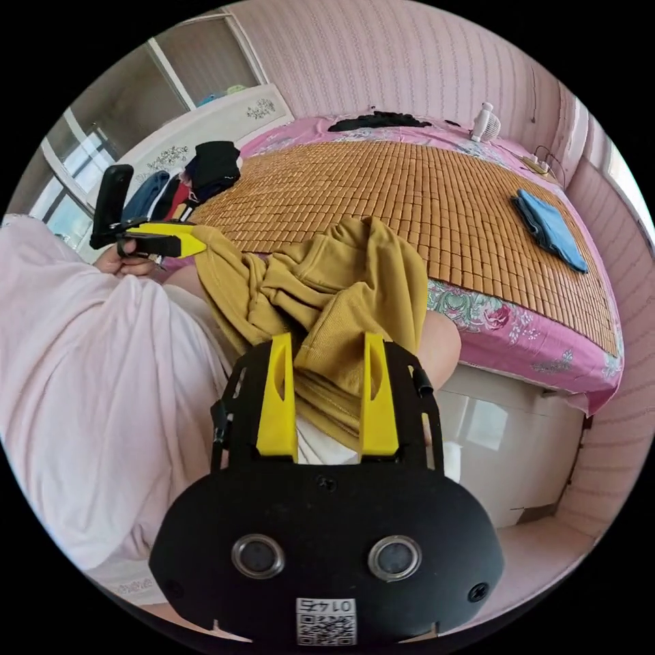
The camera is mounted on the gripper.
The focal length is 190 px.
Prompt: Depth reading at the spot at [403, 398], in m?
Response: 0.074 meters from the camera.

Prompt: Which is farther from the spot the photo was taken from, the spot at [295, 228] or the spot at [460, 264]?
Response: The spot at [295, 228], by depth.

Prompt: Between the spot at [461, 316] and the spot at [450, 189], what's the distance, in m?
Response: Just about 0.421 meters.

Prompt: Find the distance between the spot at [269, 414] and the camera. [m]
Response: Approximately 0.069 meters.

